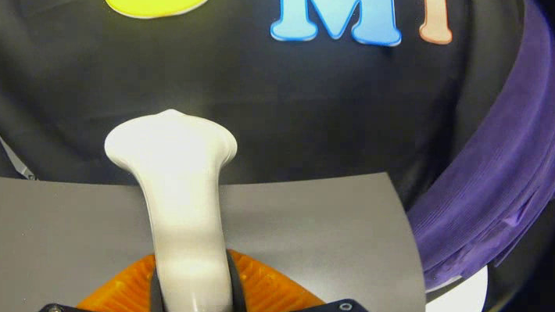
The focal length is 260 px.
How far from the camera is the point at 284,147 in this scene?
770 mm

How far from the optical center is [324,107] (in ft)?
2.290

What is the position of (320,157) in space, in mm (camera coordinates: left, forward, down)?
(-140, 828, 6)

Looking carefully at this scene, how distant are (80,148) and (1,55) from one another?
1.364ft

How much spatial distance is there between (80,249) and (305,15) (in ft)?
2.066

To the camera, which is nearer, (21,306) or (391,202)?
(21,306)

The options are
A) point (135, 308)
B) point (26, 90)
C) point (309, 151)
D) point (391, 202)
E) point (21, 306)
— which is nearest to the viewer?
point (135, 308)

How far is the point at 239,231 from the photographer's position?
0.688ft

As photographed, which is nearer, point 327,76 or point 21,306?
point 21,306

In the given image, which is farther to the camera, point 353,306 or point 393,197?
point 393,197

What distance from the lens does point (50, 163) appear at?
592mm

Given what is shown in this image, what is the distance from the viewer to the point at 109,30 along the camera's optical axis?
0.418 meters

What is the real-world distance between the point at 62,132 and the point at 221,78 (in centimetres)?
50.2

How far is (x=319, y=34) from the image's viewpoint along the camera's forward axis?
54.8 centimetres

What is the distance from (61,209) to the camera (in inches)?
7.07

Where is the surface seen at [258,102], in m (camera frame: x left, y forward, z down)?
(0.046, 0.651, -0.157)

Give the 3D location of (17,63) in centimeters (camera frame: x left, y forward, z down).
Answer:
(62.6, 35.0, -27.6)

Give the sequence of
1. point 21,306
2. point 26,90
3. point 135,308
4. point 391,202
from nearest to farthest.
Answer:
point 135,308, point 21,306, point 391,202, point 26,90

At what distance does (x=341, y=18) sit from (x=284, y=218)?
550mm

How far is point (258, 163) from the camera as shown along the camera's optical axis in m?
0.791

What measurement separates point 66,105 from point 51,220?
52.1 cm

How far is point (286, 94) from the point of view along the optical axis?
650 millimetres

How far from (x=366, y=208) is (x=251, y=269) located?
0.163 metres
